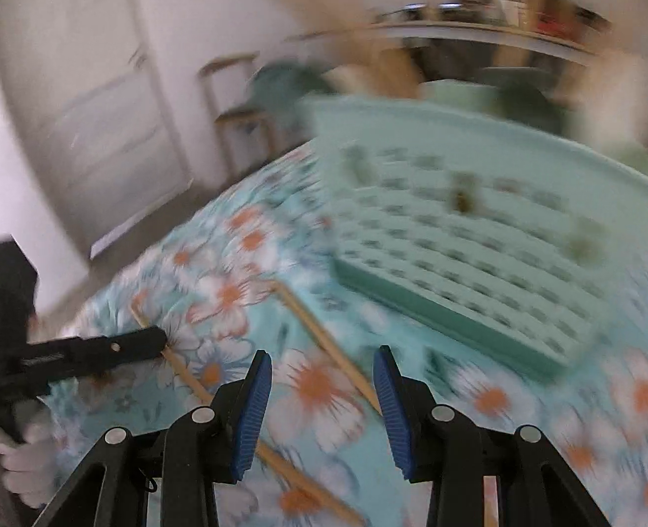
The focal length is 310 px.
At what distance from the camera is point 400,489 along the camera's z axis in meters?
0.113

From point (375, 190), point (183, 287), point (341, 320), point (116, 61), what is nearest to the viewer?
point (375, 190)

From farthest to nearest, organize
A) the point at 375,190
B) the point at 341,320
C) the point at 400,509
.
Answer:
the point at 341,320 > the point at 375,190 > the point at 400,509

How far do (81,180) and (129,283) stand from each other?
1.571 metres

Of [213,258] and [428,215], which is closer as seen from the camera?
[428,215]

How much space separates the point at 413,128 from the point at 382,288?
0.112m

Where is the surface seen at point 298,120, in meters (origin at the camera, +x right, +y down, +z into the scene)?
(-0.014, -0.083, 0.162)

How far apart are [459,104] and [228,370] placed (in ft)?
0.698

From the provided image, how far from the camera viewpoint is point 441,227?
141 mm

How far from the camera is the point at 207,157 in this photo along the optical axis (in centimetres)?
155.0

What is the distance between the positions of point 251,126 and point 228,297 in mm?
1336

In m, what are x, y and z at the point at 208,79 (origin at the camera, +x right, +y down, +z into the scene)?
(-0.603, -0.985, 1.320)

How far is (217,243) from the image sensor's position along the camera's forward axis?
10.38 inches

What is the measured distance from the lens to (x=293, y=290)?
217 millimetres

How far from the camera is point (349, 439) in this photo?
0.446 ft

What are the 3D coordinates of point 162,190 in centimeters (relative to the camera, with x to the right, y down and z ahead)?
(-97.5, -45.7, 163.5)

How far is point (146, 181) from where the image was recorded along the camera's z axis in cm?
153.8

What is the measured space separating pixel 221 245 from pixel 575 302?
26.3 cm

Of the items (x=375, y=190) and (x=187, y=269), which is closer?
(x=375, y=190)

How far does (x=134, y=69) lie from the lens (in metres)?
1.178

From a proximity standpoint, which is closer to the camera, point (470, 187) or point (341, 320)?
point (470, 187)

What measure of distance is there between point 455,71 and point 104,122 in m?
2.142

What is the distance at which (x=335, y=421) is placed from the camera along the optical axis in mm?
144
